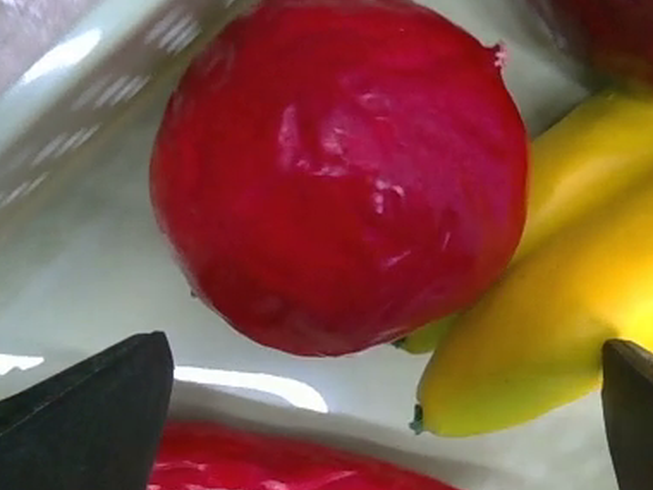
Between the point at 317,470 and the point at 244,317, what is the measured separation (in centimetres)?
7.1

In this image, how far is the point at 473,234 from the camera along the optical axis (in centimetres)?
13.3

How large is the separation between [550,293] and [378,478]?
0.08 metres

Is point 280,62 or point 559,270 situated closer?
point 280,62

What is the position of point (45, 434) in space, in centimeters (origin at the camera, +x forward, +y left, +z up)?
(10.4, 3.7, -2.5)

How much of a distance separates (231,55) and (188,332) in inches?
3.48

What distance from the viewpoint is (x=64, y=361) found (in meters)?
0.20

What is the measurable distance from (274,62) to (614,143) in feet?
0.28

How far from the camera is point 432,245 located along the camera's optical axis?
0.13 m

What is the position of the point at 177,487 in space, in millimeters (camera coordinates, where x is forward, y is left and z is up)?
(184, 35, -58)

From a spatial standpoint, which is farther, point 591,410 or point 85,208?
point 591,410

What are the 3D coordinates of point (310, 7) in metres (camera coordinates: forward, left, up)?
(0.133, 0.003, 0.042)

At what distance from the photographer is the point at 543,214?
166 millimetres

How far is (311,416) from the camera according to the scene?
0.688 feet

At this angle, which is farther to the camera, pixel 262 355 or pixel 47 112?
pixel 262 355

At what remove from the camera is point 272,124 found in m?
0.12

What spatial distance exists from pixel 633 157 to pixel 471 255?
0.06m

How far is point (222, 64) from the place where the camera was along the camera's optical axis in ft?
0.44

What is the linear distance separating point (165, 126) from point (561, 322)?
88mm

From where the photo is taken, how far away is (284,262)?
5.13 inches

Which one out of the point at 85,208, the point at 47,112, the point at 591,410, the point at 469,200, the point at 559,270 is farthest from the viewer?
the point at 591,410

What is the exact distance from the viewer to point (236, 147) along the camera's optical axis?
12.8 centimetres

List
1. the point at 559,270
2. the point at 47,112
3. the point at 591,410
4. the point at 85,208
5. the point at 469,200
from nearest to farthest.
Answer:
the point at 47,112
the point at 469,200
the point at 559,270
the point at 85,208
the point at 591,410
